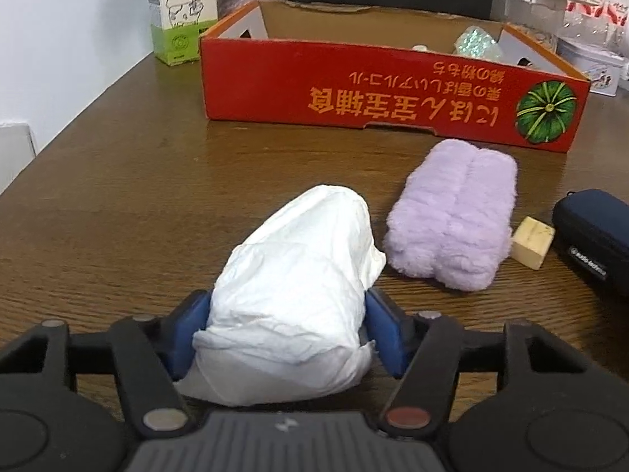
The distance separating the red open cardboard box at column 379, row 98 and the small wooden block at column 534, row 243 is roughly 16.5 centimetres.
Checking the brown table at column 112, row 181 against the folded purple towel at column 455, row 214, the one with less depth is the folded purple towel.
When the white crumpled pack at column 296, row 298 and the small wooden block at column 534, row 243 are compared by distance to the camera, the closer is the white crumpled pack.
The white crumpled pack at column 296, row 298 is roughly 5.3 centimetres across.
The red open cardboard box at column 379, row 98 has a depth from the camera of 31.0 centimetres.
